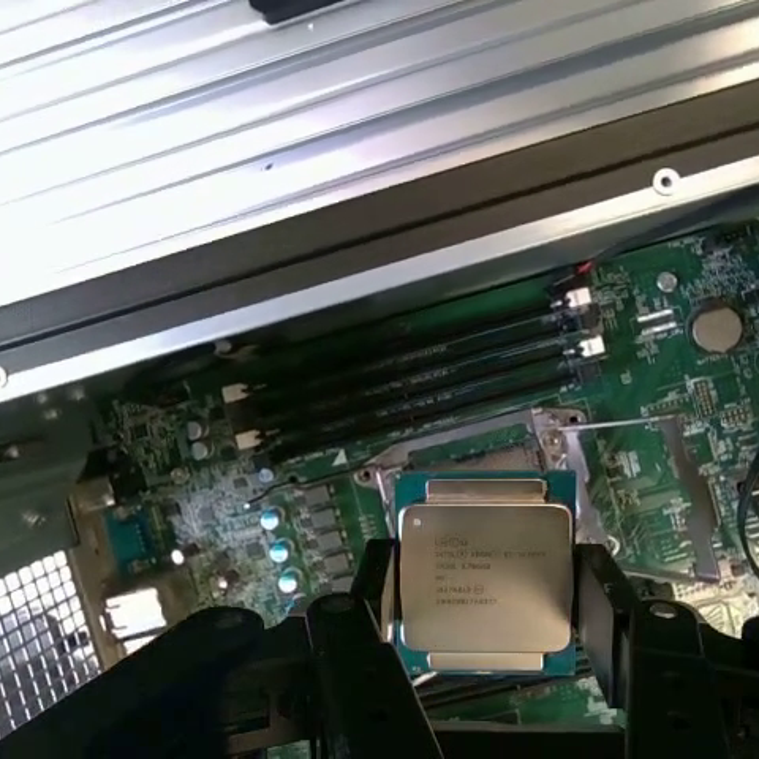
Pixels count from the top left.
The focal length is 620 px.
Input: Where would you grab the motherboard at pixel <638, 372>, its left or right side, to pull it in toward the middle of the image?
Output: left
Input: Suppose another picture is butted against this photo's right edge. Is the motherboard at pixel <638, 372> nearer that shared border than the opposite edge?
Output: yes
